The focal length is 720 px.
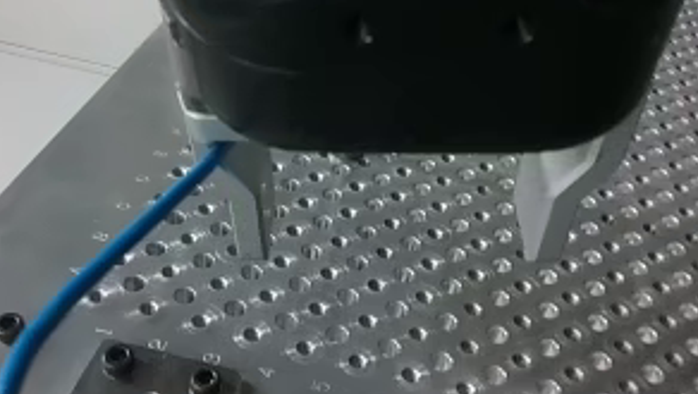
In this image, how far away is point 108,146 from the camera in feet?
1.119

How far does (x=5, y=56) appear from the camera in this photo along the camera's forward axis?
63.63 inches

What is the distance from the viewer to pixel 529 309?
0.299 m

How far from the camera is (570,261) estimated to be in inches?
12.79

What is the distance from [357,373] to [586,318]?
0.102 meters

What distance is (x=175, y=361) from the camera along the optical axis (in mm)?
249

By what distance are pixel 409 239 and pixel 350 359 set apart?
0.240ft

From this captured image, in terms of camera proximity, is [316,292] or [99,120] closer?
[316,292]

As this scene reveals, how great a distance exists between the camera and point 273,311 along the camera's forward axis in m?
0.279

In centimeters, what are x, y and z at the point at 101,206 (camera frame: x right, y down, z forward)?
(-10.6, 0.4, 31.0)

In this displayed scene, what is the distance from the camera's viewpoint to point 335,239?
0.316 metres

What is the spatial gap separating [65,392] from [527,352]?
16.7cm

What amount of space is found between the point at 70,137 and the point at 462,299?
196 mm

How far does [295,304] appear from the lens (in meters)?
0.283

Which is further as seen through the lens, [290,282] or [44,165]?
[44,165]

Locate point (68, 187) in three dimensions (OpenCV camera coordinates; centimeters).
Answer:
(-12.2, -0.4, 31.6)

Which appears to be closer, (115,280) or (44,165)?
(115,280)

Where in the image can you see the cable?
[68,299]
